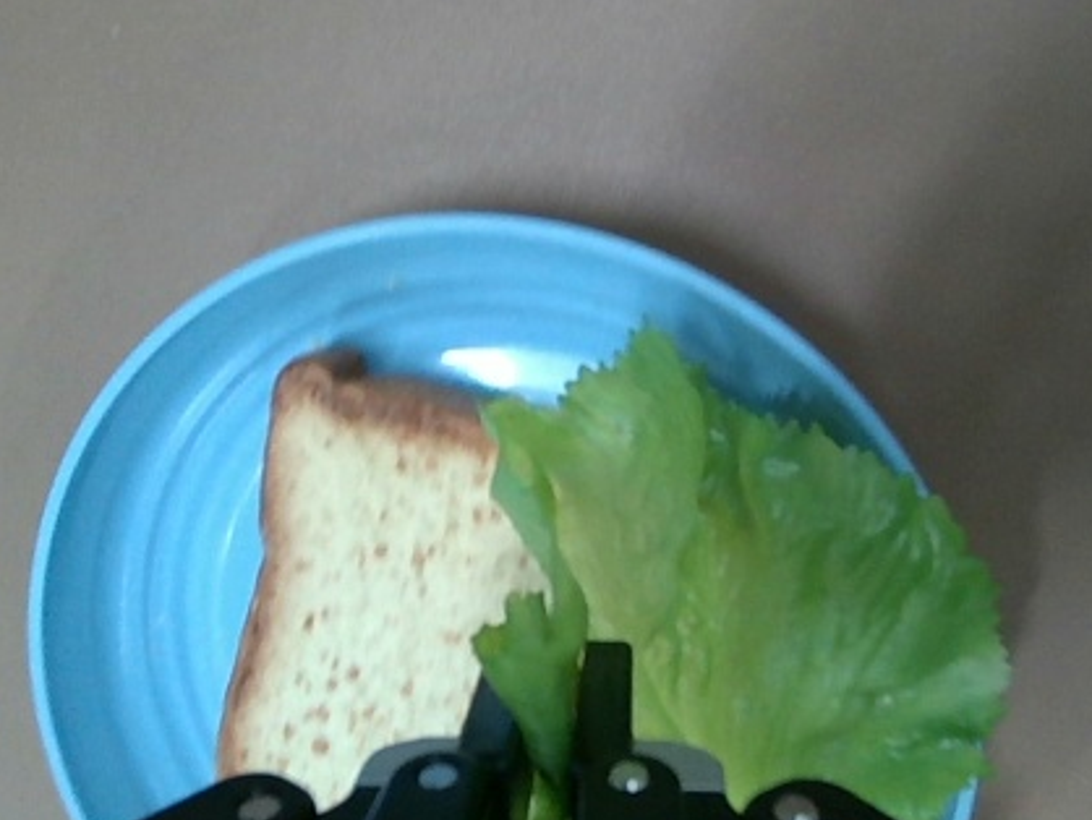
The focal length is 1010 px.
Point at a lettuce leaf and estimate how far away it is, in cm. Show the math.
Pixel: (800, 604)
Edge pixels: (539, 561), (994, 601)
Apparent size = sqrt((994 - 539)^2 + (601 - 561)^2) = 457 px
Physical size ≈ 7.4 cm
Distance = focal length * physical size / apparent size = 1010 * 7.4 / 457 = 16.4 cm
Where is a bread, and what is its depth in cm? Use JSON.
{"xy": [395, 554], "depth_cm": 22.0}
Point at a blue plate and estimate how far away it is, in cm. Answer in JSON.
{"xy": [471, 299], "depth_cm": 21.4}
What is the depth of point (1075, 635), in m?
0.215
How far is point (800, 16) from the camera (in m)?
0.204
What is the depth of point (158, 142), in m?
0.229
